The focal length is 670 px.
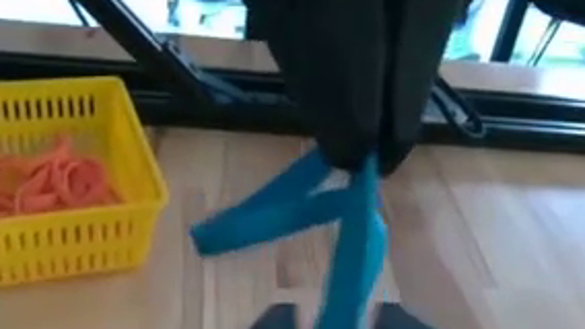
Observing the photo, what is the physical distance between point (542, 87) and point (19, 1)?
245.2cm

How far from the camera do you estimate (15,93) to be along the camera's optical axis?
0.45 meters

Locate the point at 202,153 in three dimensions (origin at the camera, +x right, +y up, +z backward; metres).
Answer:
(-0.068, 0.008, -0.512)

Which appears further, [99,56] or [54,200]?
[99,56]

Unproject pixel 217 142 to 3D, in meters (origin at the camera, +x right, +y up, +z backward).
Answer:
(-0.059, 0.016, -0.530)

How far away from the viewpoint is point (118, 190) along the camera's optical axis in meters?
0.43

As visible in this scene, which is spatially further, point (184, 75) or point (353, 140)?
point (184, 75)

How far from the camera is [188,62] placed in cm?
52.8

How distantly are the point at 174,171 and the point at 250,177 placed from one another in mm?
56

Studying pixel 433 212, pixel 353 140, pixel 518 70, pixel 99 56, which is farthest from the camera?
pixel 518 70

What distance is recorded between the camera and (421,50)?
0.365 feet

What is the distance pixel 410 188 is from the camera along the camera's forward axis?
1.679ft

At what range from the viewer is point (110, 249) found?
0.37 m

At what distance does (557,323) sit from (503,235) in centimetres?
8.7

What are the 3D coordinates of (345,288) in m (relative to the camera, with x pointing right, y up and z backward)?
(0.009, -0.020, -0.108)

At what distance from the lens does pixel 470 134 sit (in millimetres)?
566

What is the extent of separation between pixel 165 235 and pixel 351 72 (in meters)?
0.34

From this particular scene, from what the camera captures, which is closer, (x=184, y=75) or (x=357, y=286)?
(x=357, y=286)

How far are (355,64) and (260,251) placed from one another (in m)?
0.33

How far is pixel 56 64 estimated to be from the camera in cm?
56.6

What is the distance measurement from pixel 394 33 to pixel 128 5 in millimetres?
418

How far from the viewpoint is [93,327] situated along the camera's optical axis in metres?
0.35

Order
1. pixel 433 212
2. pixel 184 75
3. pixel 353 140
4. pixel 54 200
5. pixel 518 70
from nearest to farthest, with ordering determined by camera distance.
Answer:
pixel 353 140 → pixel 54 200 → pixel 433 212 → pixel 184 75 → pixel 518 70
